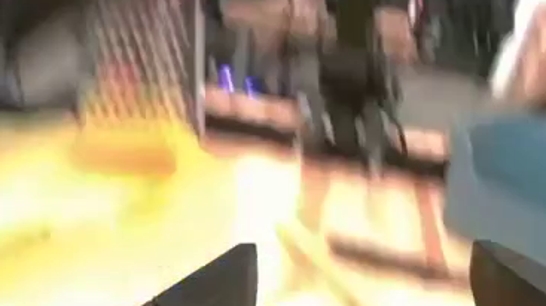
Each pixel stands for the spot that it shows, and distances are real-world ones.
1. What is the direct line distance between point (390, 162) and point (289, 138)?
That's roughly 14.7 centimeters.
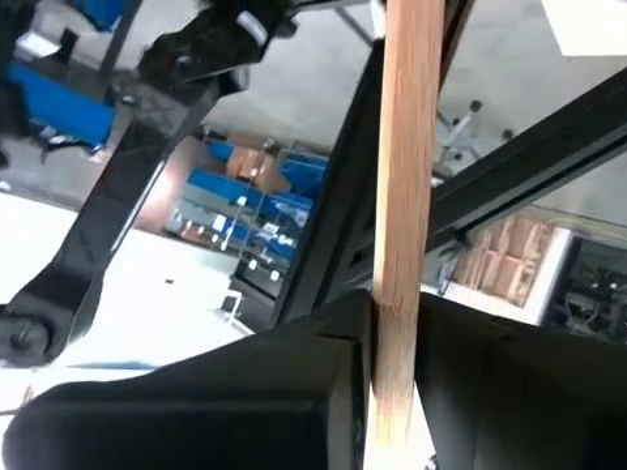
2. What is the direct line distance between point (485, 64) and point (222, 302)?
That's roughly 473.7 centimeters.
